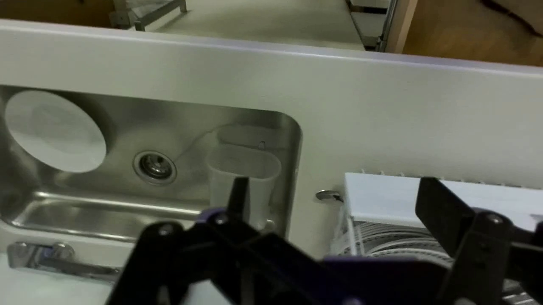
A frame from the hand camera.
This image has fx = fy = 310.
Which of the two, the spot at pixel (447, 49) or the spot at pixel (374, 245), is further from the camera? Answer in a sentence.
Ranking the spot at pixel (447, 49) and the spot at pixel (374, 245) by depth, the farther comes out as the spot at pixel (447, 49).

Which of the spot at pixel (9, 197) and the spot at pixel (161, 29) is the camera farther from? Answer in a sentence.
Out of the spot at pixel (9, 197) and the spot at pixel (161, 29), the one further from the camera is the spot at pixel (9, 197).

How far into the scene is the spot at pixel (522, 164), counting from the camera? Answer in millimeters. Answer in a sentence.
In this image, the depth of the spot at pixel (522, 164) is roughly 537 mm.

please estimate depth for the spot at pixel (425, 185)
Answer in millimeters. Answer in a sentence.
From the viewpoint of this photo, the spot at pixel (425, 185) is 152 mm away.

